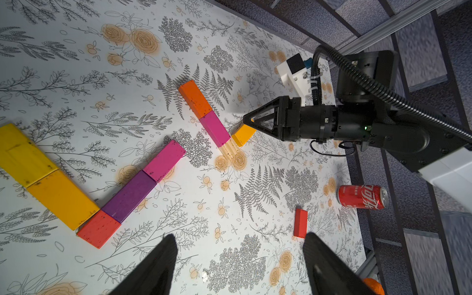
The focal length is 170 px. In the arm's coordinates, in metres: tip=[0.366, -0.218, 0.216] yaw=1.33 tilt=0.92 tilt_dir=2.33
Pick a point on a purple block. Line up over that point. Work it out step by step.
Purple block: pixel (120, 206)
Going straight down, the gripper lands at: (162, 213)
Gap right in the picture ≈ -0.054 m
Gap up in the picture ≈ 0.011 m
Picture right, in the arm's axes = (cos(yaw), sin(yaw)) = (cos(1.33), sin(1.33)) = (0.238, 0.971)
Picture up, in the arm's axes = (-sin(yaw), cos(yaw)) = (-0.971, 0.238)
Move = gap right × picture right + gap up × picture up = -0.054 × (0.238, 0.971) + 0.011 × (-0.971, 0.238) = (-0.024, -0.050) m
Goal = tip + move = (0.366, -0.218) + (-0.024, -0.050) = (0.342, -0.268) m
Distance to move = √((-0.024)² + (-0.050)²) = 0.055 m
Lined up before the move (within 0.02 m)? 0.055 ≥ 0.02, so no
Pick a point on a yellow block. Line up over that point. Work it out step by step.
Yellow block: pixel (54, 191)
Going straight down, the gripper lands at: (162, 213)
Gap right in the picture ≈ -0.116 m
Gap up in the picture ≈ 0.028 m
Picture right, in the arm's axes = (cos(yaw), sin(yaw)) = (cos(1.33), sin(1.33)) = (0.238, 0.971)
Picture up, in the arm's axes = (-sin(yaw), cos(yaw)) = (-0.971, 0.238)
Move = gap right × picture right + gap up × picture up = -0.116 × (0.238, 0.971) + 0.028 × (-0.971, 0.238) = (-0.055, -0.106) m
Goal = tip + move = (0.366, -0.218) + (-0.055, -0.106) = (0.311, -0.324) m
Distance to move = √((-0.055)² + (-0.106)²) = 0.119 m
Lined up before the move (within 0.02 m)? 0.119 ≥ 0.02, so no
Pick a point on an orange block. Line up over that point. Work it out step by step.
Orange block: pixel (189, 90)
Going straight down, the gripper lands at: (162, 213)
Gap right in the picture ≈ 0.017 m
Gap up in the picture ≈ 0.188 m
Picture right, in the arm's axes = (cos(yaw), sin(yaw)) = (cos(1.33), sin(1.33)) = (0.238, 0.971)
Picture up, in the arm's axes = (-sin(yaw), cos(yaw)) = (-0.971, 0.238)
Move = gap right × picture right + gap up × picture up = 0.017 × (0.238, 0.971) + 0.188 × (-0.971, 0.238) = (-0.179, 0.061) m
Goal = tip + move = (0.366, -0.218) + (-0.179, 0.061) = (0.187, -0.157) m
Distance to move = √((-0.179)² + 0.061²) = 0.189 m
Lined up before the move (within 0.02 m)? 0.189 ≥ 0.02, so no
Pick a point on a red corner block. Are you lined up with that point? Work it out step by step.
Red corner block: pixel (300, 213)
Going straight down, the gripper lands at: (162, 213)
Gap right in the picture ≈ 0.314 m
Gap up in the picture ≈ -0.016 m
Picture right, in the arm's axes = (cos(yaw), sin(yaw)) = (cos(1.33), sin(1.33)) = (0.238, 0.971)
Picture up, in the arm's axes = (-sin(yaw), cos(yaw)) = (-0.971, 0.238)
Move = gap right × picture right + gap up × picture up = 0.314 × (0.238, 0.971) + (-0.016) × (-0.971, 0.238) = (0.090, 0.301) m
Goal = tip + move = (0.366, -0.218) + (0.090, 0.301) = (0.456, 0.083) m
Distance to move = √(0.090² + 0.301²) = 0.314 m
Lined up (within 0.02 m)? 0.314 ≥ 0.02, so no
